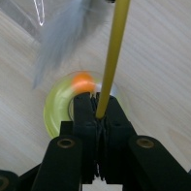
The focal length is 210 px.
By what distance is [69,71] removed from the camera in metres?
0.278

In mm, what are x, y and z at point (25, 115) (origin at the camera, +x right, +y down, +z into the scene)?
(-92, 27, 271)

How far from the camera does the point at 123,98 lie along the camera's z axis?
0.941ft

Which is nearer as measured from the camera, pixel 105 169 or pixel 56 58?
pixel 105 169

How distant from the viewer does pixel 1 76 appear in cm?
26.7

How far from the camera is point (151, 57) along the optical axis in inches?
11.47

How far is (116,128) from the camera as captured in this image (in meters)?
0.081

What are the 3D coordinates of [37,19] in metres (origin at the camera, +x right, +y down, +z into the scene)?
(-0.077, -0.100, 0.271)

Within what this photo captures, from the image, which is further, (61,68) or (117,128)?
(61,68)

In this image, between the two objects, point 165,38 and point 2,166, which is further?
point 165,38

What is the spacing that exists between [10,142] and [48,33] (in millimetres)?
153

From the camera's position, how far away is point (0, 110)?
0.267 metres

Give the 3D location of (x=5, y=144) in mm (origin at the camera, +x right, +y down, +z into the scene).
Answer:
(-119, 65, 268)

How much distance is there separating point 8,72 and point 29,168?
0.130 meters

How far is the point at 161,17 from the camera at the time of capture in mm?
293

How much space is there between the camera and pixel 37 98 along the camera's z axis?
0.894 feet

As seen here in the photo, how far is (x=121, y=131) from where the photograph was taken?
0.082 metres

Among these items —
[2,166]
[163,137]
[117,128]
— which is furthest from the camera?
[163,137]

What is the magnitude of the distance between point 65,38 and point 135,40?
93mm

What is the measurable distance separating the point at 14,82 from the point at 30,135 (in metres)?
0.073

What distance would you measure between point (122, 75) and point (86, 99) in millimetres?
174

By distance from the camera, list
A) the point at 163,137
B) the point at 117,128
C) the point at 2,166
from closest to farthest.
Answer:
the point at 117,128 → the point at 2,166 → the point at 163,137

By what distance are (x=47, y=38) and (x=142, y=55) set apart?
130 mm
